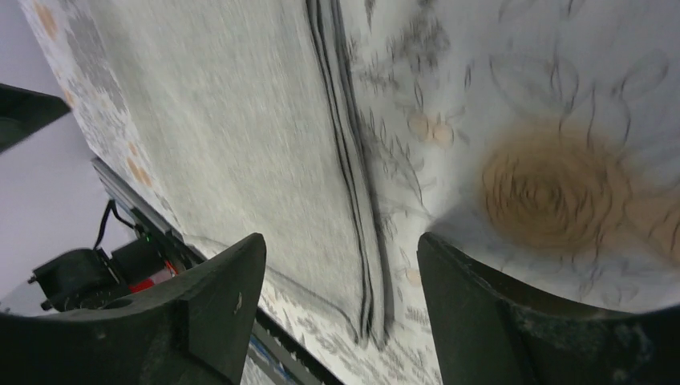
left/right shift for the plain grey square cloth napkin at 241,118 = 6 centimeters left
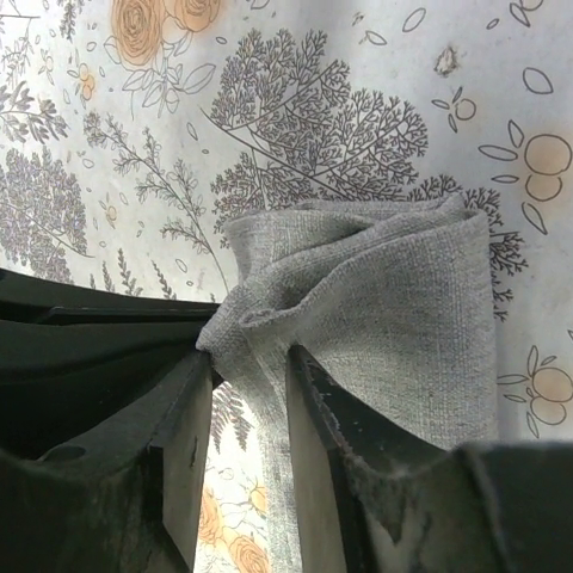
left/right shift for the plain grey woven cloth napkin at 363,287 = 3 centimeters right
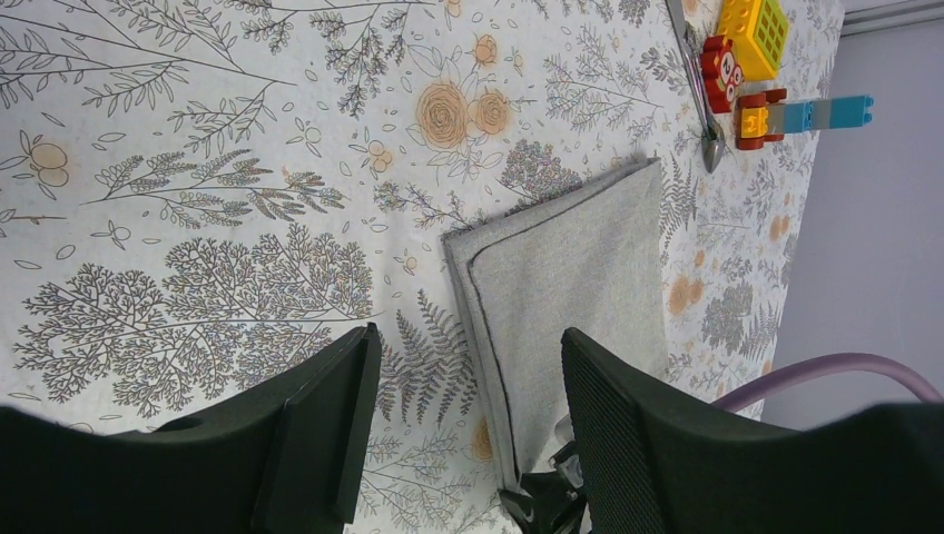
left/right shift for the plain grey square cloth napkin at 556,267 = 7 centimeters right
